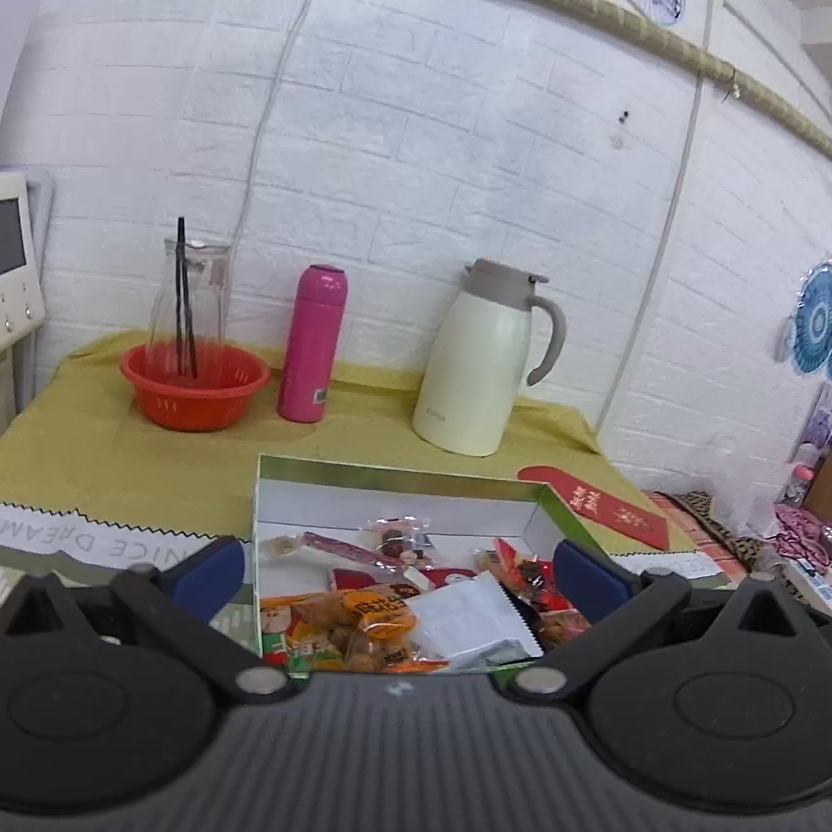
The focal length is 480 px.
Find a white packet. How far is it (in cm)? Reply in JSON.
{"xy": [472, 621], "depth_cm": 27.6}
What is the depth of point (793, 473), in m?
1.124
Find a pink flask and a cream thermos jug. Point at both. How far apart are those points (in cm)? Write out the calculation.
Pink flask: at (313, 343), depth ≈ 57.3 cm
Cream thermos jug: at (479, 365), depth ≈ 60.9 cm
Gap in the image plane ≈ 20.9 cm
Depth gap = 60.9 - 57.3 = 3.6 cm
Distance = √(gap in the image plane² + depth gap²) = √(20.9² + 3.6²) = 21.2 cm
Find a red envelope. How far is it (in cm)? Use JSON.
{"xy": [600, 506], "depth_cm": 60.0}
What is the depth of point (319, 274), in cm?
54.7
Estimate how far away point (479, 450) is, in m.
0.658
